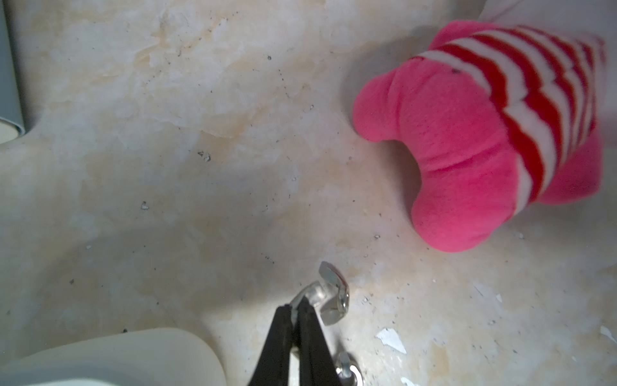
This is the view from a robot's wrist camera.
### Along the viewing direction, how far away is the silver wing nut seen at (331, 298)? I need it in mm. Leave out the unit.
141

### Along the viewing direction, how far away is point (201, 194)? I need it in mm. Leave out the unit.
153

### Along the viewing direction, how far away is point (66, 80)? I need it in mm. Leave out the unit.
165

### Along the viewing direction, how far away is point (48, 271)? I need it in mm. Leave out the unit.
146

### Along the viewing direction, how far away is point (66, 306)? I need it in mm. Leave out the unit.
143

